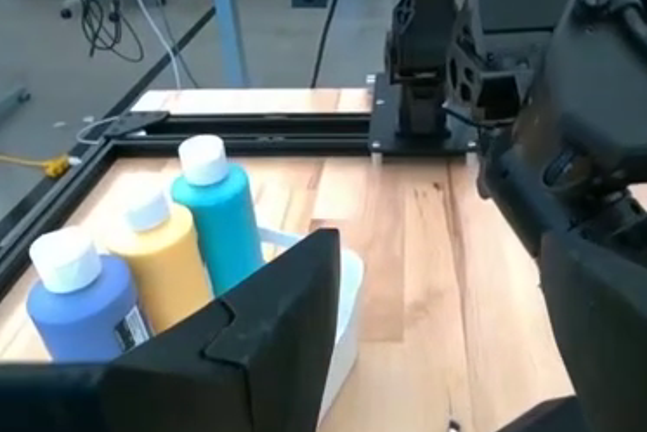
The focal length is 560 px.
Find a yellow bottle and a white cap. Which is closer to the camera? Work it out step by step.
Yellow bottle: pixel (151, 242), depth ≈ 30.1 cm
White cap: pixel (63, 250), depth ≈ 27.0 cm
Comparison: 27.0 < 30.1
Closer: white cap
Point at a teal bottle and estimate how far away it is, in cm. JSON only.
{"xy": [212, 193], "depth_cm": 34.8}
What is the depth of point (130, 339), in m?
0.29
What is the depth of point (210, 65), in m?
3.06
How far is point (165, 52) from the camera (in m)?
3.26
